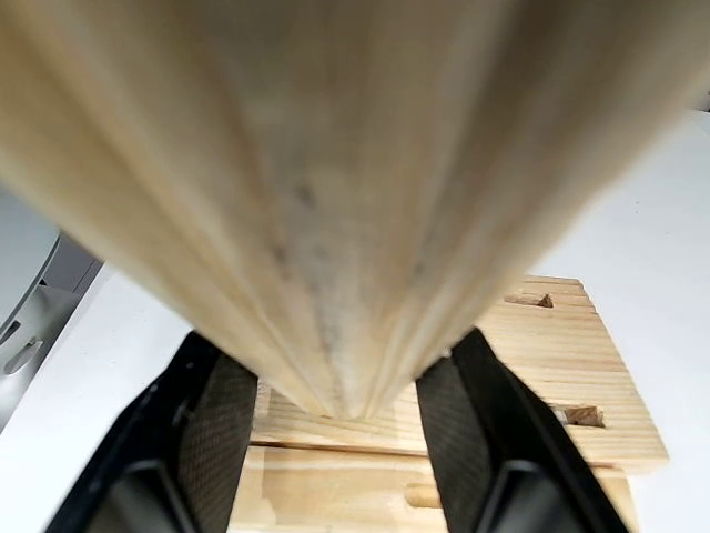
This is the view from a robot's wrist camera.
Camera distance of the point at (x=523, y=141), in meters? 0.042 meters
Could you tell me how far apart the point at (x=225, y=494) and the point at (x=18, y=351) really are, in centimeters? 22.4 centimeters
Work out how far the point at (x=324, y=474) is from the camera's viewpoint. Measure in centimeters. 14.1 centimeters
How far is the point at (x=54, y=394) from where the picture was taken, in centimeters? 20.2 centimeters
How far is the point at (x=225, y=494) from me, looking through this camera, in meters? 0.071 meters
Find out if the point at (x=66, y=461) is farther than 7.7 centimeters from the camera Yes
